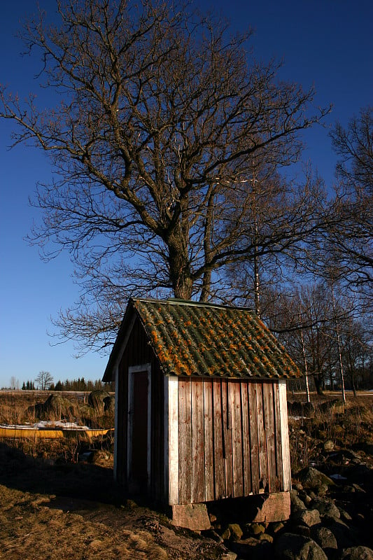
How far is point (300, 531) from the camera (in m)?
8.555
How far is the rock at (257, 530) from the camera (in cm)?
848.0
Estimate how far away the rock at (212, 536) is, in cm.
792.8
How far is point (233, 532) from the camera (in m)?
8.156
